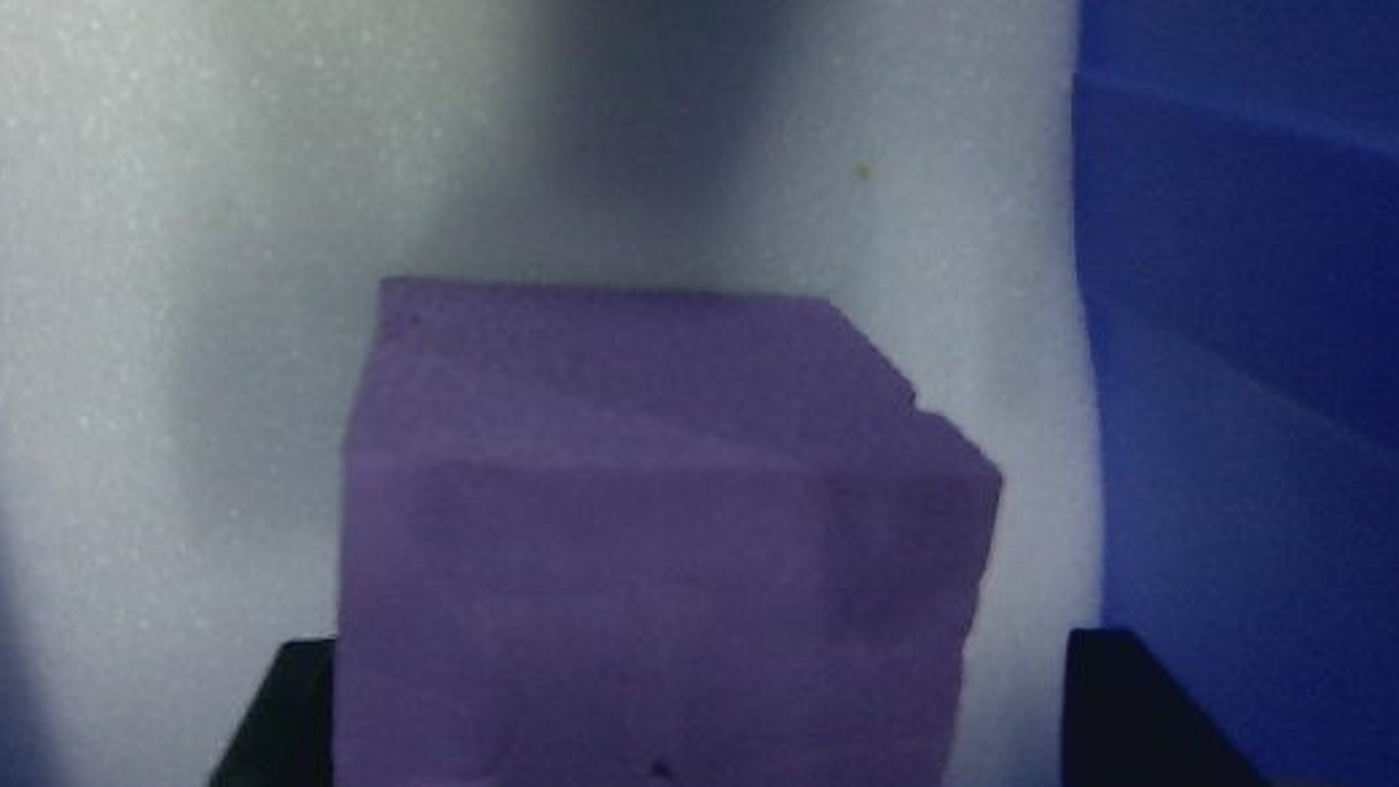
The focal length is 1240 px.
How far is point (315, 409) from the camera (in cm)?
17.3
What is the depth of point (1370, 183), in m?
0.12
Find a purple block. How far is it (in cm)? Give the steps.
Location: (667, 538)
Edge pixels: (344, 571), (975, 600)
Size in pixels = sqrt((975 - 344)^2 + (600 - 571)^2) = 632 px
Physical size: about 5.8 cm
Depth = focal length * physical size / size in pixels = 1240 * 5.8 / 632 = 11.4 cm
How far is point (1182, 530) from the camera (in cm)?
16.6
